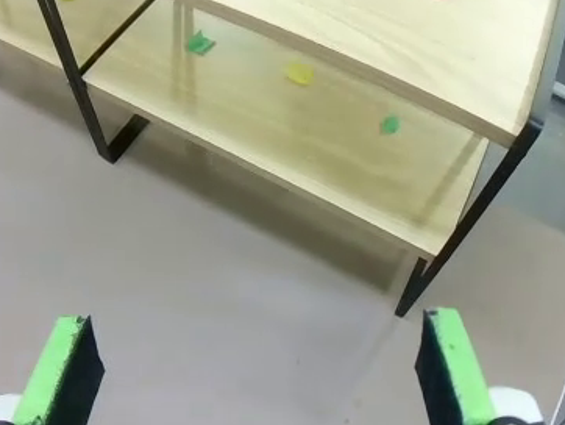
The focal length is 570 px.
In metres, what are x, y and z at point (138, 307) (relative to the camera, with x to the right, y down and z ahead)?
(-0.159, 0.106, 0.607)

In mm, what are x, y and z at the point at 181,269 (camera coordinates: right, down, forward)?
(-114, 65, 630)

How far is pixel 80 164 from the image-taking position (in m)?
0.686

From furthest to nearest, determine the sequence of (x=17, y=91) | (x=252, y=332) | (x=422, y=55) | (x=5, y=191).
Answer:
1. (x=17, y=91)
2. (x=5, y=191)
3. (x=252, y=332)
4. (x=422, y=55)

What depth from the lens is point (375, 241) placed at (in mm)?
656

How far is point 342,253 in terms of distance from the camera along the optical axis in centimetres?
64.8

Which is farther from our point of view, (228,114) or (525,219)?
(525,219)

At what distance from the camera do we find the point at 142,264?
2.064ft

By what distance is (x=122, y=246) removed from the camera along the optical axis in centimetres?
63.8

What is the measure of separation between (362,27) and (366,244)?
1.124 feet

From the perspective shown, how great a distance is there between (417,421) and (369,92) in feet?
1.135

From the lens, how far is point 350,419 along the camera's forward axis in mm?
562

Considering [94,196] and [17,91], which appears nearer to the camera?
[94,196]

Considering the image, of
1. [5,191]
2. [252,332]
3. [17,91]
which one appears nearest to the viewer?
[252,332]

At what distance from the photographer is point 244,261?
638mm

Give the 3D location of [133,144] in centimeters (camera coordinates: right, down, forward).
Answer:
(-19.1, -8.7, 70.2)

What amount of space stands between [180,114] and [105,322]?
24.6 centimetres

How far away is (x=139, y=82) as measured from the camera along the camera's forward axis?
1.813 ft

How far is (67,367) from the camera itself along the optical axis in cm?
11.3

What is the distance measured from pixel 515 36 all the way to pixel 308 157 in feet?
0.739

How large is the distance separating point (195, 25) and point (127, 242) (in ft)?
0.858

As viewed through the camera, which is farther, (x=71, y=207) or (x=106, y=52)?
(x=71, y=207)

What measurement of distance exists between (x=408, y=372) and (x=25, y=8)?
60.8 centimetres
